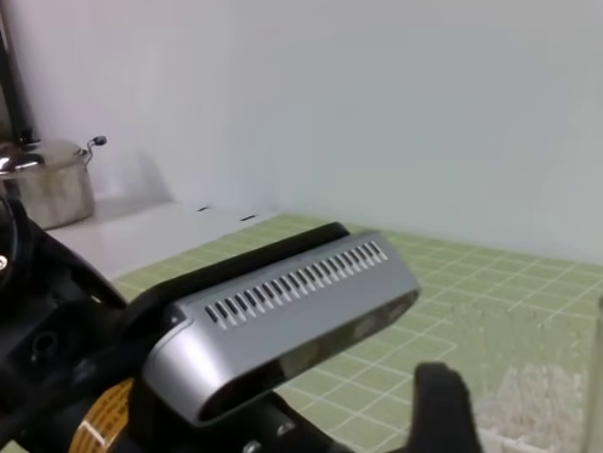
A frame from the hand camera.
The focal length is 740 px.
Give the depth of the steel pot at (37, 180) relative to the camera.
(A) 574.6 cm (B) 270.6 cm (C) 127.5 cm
(C)

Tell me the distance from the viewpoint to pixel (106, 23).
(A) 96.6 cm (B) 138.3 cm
(B)

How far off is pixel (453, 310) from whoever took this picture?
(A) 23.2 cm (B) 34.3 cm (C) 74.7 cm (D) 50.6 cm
(C)

